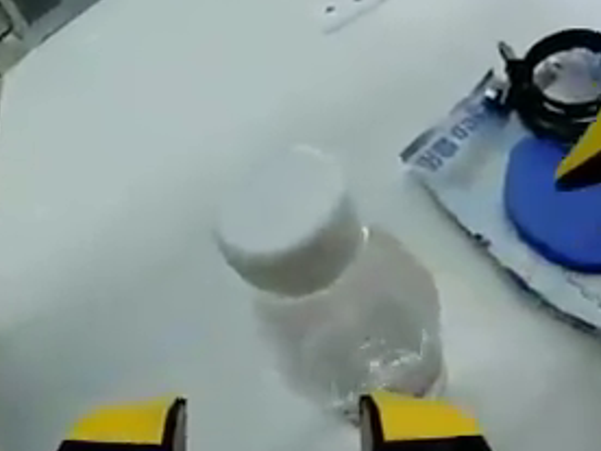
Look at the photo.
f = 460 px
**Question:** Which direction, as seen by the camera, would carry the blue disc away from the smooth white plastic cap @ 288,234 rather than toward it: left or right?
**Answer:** right

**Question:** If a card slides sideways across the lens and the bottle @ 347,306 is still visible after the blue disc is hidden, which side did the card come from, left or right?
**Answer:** right

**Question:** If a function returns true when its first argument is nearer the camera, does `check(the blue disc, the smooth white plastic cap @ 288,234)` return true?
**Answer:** no

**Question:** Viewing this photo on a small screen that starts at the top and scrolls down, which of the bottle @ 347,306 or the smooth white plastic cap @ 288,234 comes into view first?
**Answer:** the smooth white plastic cap

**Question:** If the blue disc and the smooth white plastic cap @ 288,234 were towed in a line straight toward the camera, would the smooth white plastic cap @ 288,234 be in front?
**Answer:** yes

